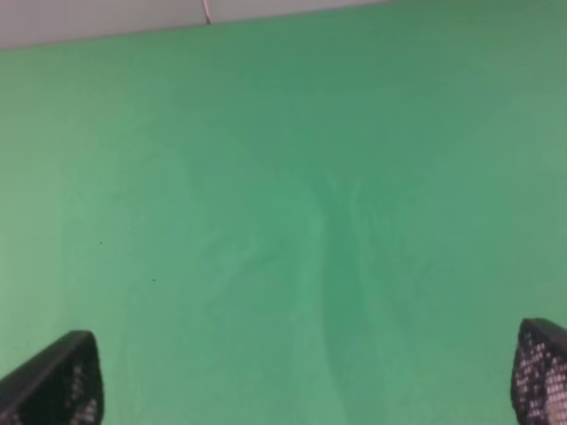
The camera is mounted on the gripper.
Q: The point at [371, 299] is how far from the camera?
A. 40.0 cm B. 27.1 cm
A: A.
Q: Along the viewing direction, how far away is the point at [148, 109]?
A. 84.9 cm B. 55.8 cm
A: B.
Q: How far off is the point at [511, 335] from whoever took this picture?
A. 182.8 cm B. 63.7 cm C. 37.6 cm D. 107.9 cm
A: C.
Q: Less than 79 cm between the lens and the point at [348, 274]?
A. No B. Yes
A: B.
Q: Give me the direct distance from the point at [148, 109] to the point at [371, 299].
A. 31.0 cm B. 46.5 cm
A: A.
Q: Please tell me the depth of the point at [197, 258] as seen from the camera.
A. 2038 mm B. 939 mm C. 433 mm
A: C.
